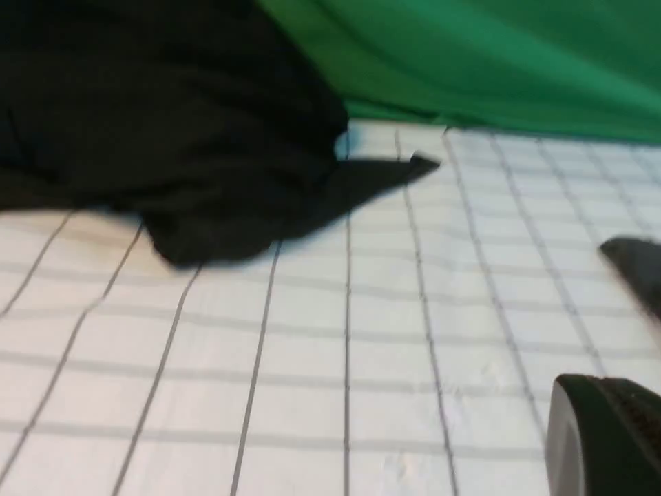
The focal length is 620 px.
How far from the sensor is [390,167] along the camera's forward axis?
52.4 cm

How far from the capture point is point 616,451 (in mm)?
86

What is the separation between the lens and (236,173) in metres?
0.384

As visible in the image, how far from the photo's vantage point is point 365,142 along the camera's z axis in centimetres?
58.1

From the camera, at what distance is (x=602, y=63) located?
59.9 centimetres

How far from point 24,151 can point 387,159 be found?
277 mm

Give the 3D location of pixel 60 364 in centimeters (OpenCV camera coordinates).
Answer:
(-13.4, 5.8, 31.9)

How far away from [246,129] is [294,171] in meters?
0.042

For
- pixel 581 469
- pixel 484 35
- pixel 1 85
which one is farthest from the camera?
pixel 484 35

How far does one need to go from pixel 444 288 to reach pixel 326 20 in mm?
328

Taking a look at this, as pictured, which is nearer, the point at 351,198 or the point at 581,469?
the point at 581,469

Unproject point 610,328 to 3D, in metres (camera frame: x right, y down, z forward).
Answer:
(0.171, 0.050, 0.373)

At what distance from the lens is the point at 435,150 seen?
0.572 m

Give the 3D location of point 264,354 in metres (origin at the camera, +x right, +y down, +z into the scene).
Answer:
(-0.035, 0.057, 0.335)

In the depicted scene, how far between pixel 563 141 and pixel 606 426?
570 millimetres

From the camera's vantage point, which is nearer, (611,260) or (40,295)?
(40,295)

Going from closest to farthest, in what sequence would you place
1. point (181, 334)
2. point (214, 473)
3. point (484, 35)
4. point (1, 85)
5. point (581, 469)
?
point (581, 469) → point (214, 473) → point (181, 334) → point (1, 85) → point (484, 35)

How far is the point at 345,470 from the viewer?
276mm

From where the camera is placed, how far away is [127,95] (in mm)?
403

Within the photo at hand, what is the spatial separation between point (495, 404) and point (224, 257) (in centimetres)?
18.3

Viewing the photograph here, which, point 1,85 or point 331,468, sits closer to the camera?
point 331,468

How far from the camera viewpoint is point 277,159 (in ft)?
1.378

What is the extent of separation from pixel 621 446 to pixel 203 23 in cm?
43.0
